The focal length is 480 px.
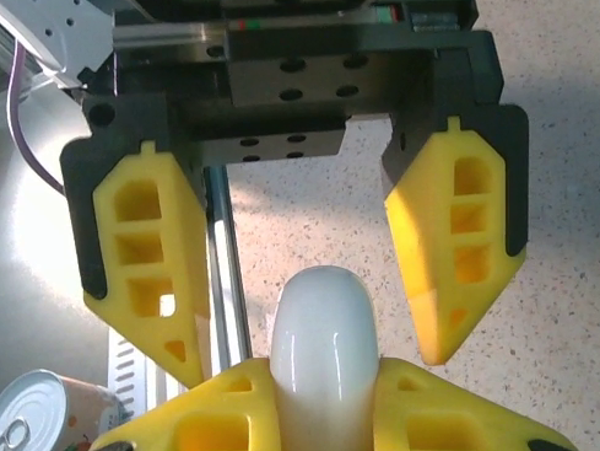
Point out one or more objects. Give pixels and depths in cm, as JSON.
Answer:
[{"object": "white pebble-shaped charging case", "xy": [322, 341], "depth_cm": 8.3}]

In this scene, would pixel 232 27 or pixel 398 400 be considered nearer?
pixel 398 400

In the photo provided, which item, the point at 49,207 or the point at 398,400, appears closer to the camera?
the point at 398,400

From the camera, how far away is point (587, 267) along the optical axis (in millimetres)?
331

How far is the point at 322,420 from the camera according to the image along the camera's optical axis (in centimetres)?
7.8

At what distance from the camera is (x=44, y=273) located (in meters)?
0.531

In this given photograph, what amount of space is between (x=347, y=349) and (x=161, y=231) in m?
0.057

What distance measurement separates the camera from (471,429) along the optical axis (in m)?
0.067

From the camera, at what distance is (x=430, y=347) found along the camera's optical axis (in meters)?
0.130

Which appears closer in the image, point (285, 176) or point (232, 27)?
point (232, 27)

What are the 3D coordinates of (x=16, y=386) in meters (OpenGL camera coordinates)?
(-0.218, -0.123, -0.379)

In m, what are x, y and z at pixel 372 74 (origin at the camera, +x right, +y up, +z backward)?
(0.020, 0.041, -0.127)

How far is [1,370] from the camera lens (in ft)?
1.595

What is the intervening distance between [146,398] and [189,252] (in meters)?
0.334

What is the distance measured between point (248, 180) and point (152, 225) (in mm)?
373

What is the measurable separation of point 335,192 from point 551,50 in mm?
241

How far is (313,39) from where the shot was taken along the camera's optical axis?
0.116 metres

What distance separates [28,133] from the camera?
68.7cm
